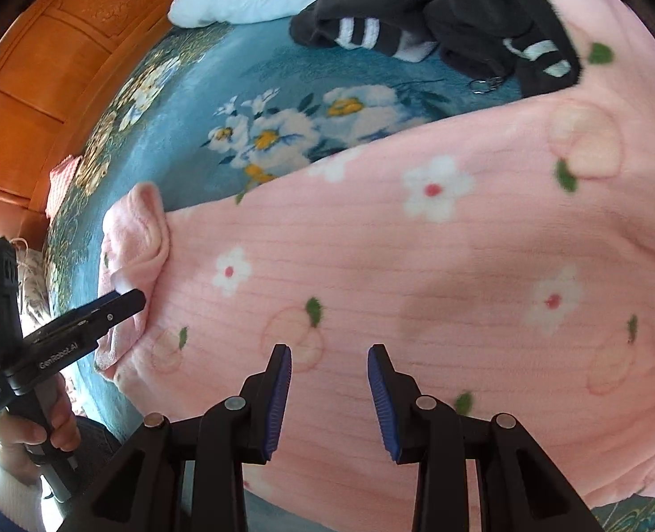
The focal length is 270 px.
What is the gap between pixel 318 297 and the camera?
15.8 cm

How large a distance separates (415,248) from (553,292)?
0.083 metres

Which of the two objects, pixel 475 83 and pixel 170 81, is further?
pixel 170 81

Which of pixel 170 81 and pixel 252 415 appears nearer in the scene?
pixel 252 415

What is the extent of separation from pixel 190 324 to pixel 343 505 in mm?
173

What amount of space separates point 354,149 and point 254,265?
4.01 inches

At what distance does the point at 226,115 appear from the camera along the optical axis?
0.257 metres

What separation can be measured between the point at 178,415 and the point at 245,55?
0.428 metres

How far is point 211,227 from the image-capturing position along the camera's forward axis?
199 mm

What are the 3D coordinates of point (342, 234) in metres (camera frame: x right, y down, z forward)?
(0.009, -0.019, 0.158)

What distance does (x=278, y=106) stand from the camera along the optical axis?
8.92 inches

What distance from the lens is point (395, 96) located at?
0.596 ft

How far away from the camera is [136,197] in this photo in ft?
0.690

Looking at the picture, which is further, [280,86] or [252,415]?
[280,86]

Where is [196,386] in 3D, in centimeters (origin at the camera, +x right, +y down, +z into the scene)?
(-10.1, 9.2, 17.7)

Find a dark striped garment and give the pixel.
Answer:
(440, 26)

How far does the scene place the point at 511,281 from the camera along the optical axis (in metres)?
0.118

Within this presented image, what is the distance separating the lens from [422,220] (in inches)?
5.58
